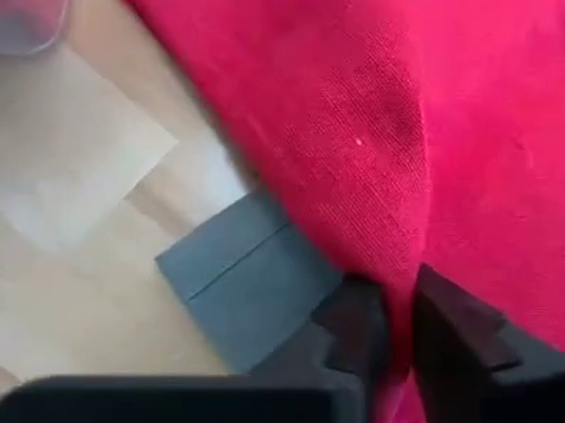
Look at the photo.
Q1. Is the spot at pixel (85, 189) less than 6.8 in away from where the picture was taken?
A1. yes

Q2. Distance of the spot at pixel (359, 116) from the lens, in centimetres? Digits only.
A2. 11.6

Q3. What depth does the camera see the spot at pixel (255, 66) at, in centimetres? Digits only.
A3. 12.6

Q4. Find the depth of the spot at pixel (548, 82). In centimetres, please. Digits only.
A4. 13.2

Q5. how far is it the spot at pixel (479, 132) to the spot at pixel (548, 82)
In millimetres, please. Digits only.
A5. 30

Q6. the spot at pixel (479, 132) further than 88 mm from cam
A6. yes

